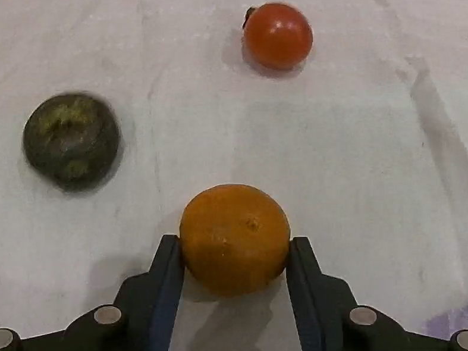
A person stands opposite the camera, facing it. Is 'reach right from the red tomato at [279, 38]' the right advice for getting the green fruit at [71, 135]?
yes
Reading the picture downward from its upper edge, which comes last, the green fruit at [71, 135] or the red tomato at [279, 38]?
the green fruit
Knock the red tomato at [279, 38] into the green fruit at [71, 135]: which way does the green fruit at [71, 135] go on camera, right or left?
left
